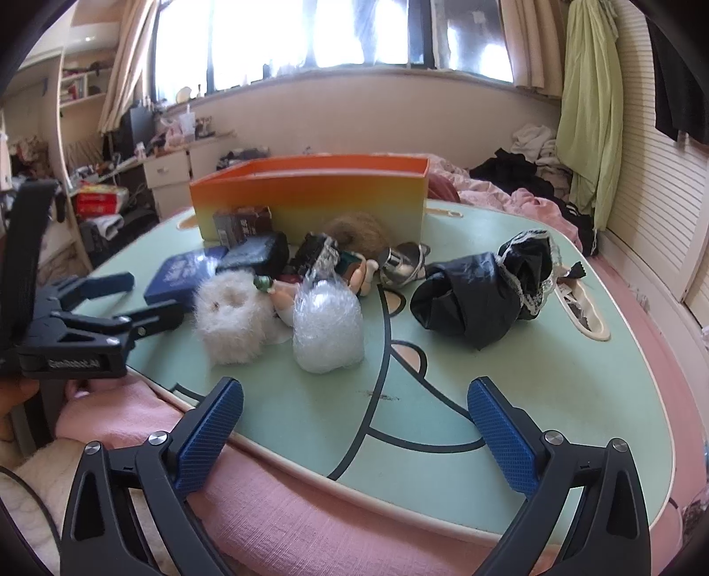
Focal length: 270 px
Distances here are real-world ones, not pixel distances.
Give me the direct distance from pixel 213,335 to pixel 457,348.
144 millimeters
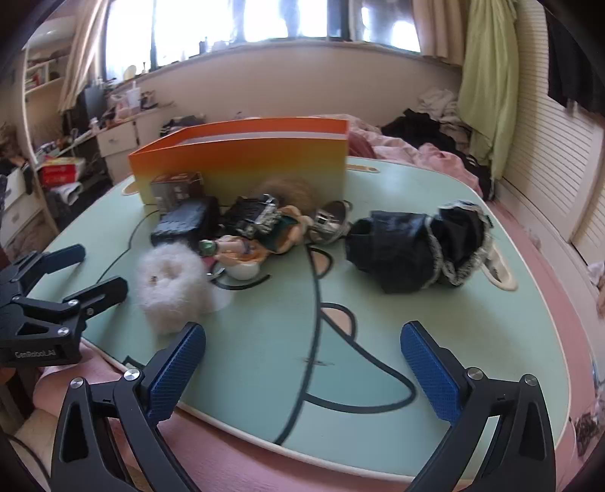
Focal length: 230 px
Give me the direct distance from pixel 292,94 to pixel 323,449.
1463 millimeters
